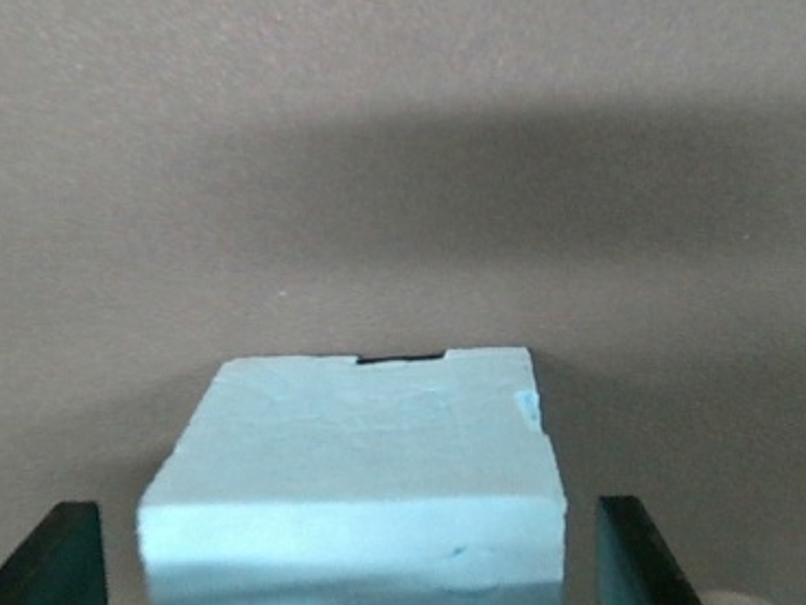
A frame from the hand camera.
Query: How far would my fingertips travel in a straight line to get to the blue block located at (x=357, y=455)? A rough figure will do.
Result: 5 cm, roughly.
